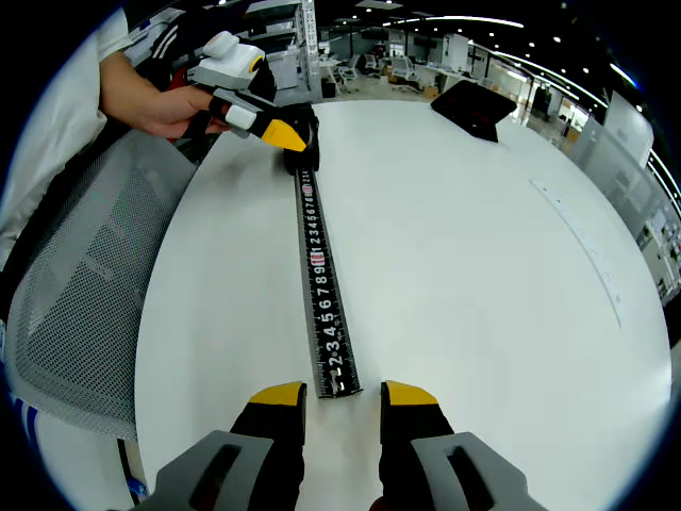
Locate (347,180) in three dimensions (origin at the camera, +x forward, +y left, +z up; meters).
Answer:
(0.255, -0.005, 0.108)

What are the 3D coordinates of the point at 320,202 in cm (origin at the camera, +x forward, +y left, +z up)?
(21.9, 2.3, 6.8)

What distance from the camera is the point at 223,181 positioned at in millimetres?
278

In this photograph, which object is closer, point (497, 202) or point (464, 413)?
point (464, 413)

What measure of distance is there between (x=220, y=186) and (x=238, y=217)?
0.308 feet

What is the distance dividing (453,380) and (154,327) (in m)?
0.260

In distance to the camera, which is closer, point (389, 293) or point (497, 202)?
point (389, 293)

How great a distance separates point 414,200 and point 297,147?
13.9 cm

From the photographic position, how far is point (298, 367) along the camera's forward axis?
0.463 feet

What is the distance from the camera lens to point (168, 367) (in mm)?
134

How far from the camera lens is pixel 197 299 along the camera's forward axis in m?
0.171

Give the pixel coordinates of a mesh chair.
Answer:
(86, 277)

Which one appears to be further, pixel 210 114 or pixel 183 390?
pixel 210 114

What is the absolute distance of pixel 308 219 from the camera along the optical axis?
0.203 m

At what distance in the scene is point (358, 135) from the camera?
33.6 centimetres

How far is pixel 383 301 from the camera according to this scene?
0.167 metres

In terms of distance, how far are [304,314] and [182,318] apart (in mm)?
115

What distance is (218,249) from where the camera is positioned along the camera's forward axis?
202 millimetres
